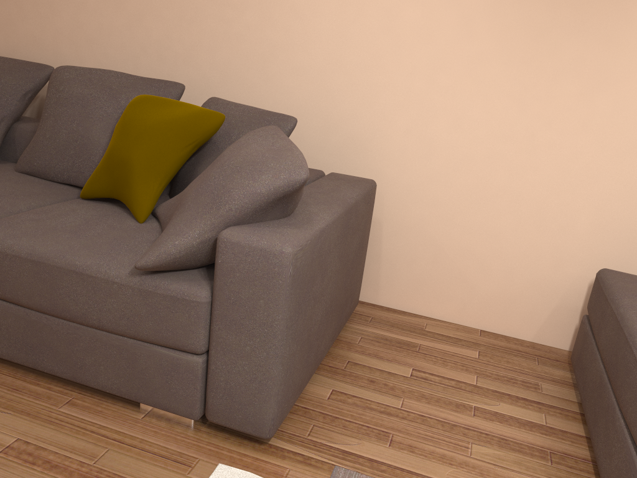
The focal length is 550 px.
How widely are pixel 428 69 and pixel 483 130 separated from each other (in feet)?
1.34

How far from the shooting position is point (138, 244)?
6.65 feet

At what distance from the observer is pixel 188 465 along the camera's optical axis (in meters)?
1.79

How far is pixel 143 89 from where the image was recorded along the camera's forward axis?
2703 mm

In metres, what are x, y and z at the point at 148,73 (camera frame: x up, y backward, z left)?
(0.97, -3.23, 0.99)

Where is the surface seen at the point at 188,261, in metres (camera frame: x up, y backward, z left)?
(-0.07, -1.81, 0.43)

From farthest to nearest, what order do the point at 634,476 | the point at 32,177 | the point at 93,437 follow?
the point at 32,177, the point at 93,437, the point at 634,476

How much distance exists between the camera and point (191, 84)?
10.4 feet

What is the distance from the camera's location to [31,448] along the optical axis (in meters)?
1.77

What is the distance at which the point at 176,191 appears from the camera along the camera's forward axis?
2596mm

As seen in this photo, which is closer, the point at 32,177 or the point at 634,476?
the point at 634,476

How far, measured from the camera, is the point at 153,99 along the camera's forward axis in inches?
97.6

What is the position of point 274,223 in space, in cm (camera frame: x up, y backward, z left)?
(5, -184, 15)

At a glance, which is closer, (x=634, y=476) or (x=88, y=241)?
(x=634, y=476)

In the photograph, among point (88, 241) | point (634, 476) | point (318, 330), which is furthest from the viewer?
point (318, 330)

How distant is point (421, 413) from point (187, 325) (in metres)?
1.02

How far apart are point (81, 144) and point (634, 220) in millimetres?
2666

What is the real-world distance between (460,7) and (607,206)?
119cm

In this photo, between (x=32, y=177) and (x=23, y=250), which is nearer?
(x=23, y=250)

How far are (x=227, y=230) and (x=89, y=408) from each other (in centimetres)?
89

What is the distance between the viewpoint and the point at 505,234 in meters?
2.85

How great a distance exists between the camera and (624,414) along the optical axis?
1786 millimetres

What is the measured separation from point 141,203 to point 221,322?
729 mm
